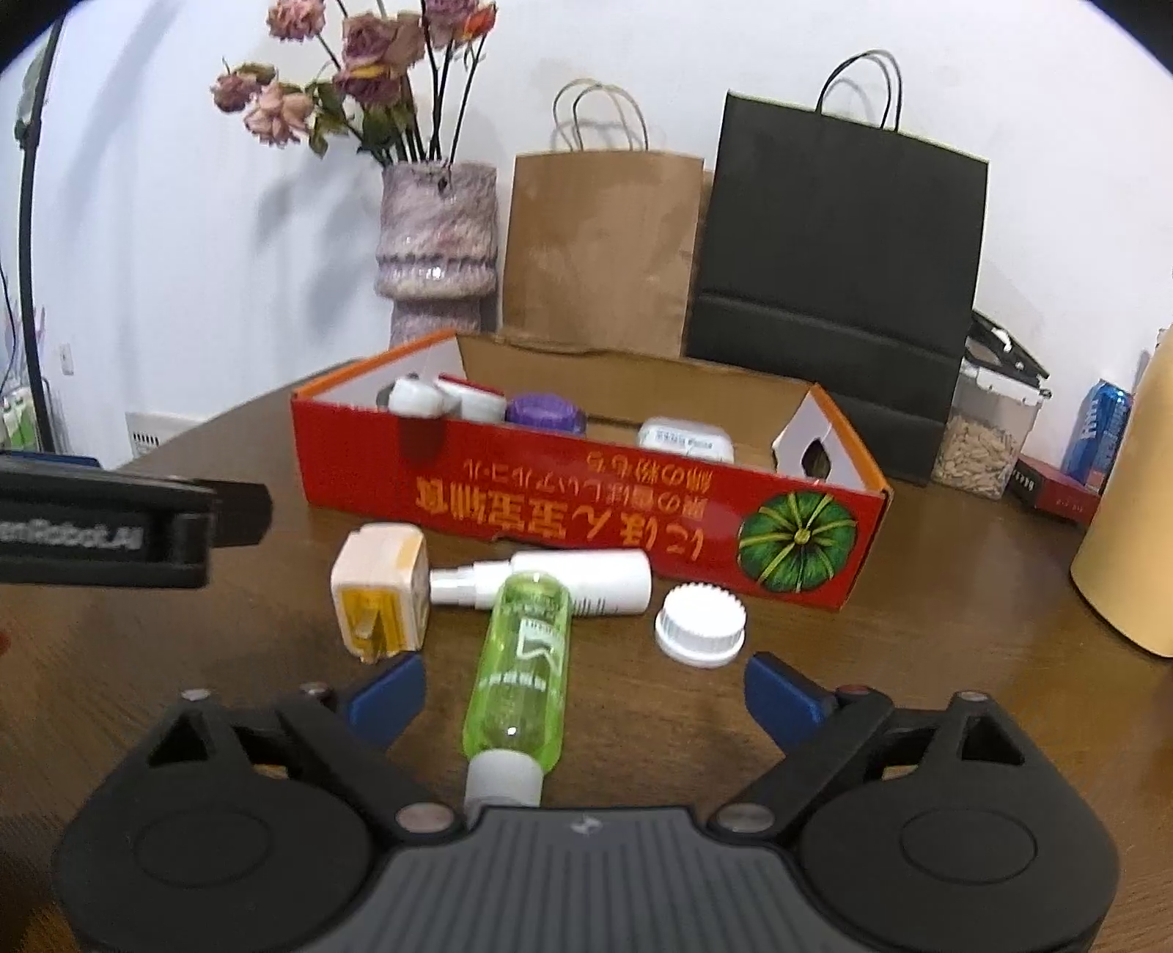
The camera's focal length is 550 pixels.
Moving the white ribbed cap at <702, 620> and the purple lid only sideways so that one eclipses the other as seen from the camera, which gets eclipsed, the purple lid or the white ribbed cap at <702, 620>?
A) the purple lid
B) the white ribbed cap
A
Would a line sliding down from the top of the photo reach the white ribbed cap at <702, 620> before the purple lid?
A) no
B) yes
A
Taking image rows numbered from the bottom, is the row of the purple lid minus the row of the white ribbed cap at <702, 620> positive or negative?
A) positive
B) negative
A
